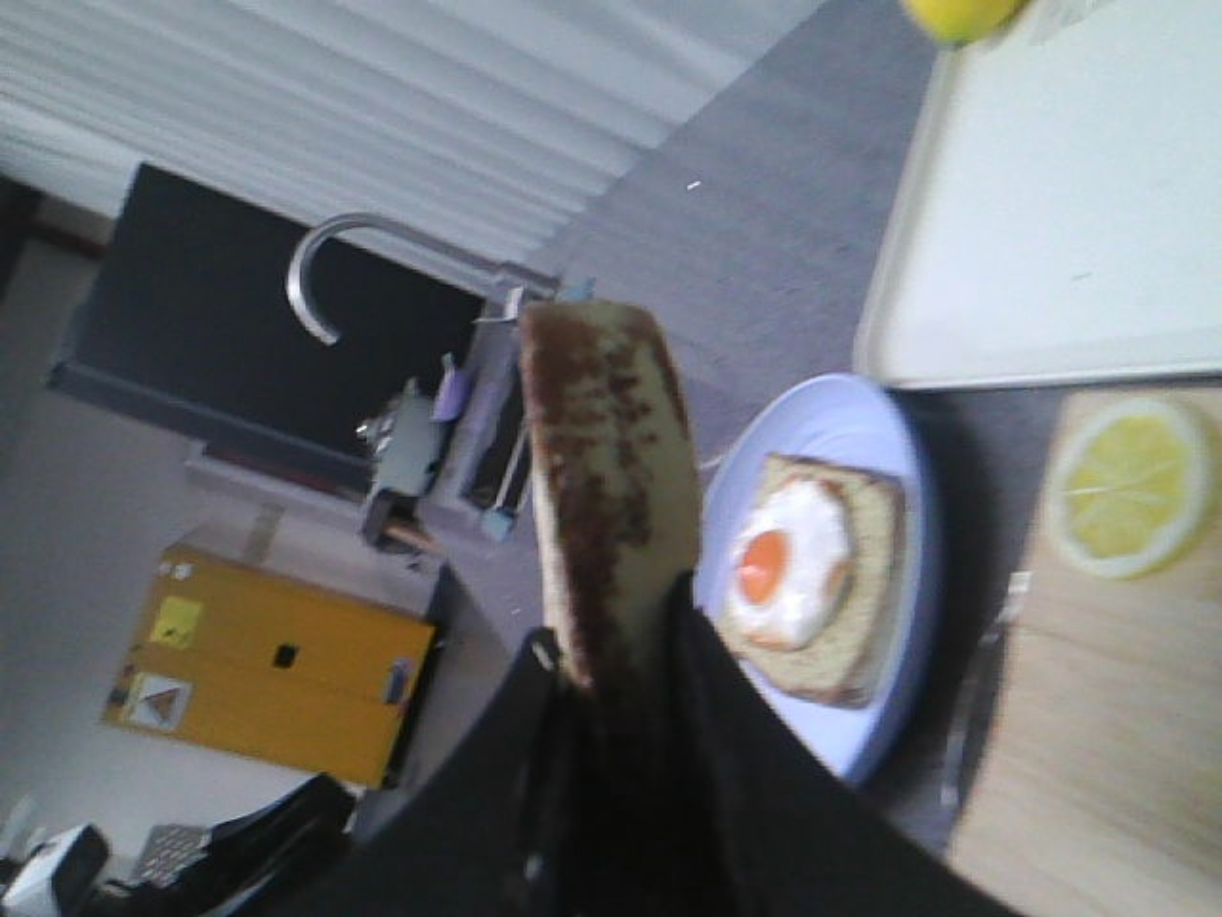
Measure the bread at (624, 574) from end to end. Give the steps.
Physical span ≈ 5.1 cm
Opposite edges: (598, 302), (640, 741)
Apparent span = √((640 - 598)² + (741 - 302)²) = 441 px
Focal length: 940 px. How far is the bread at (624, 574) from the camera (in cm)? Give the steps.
Depth = focal length · physical span / apparent span = 940 · 5.1 / 441 = 10.9 cm
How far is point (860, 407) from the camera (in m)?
0.442
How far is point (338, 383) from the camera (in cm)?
220.5
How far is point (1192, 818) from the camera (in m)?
0.236
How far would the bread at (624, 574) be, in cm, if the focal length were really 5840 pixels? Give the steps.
Depth = focal length · physical span / apparent span = 5840 · 5.1 / 441 = 67.5 cm
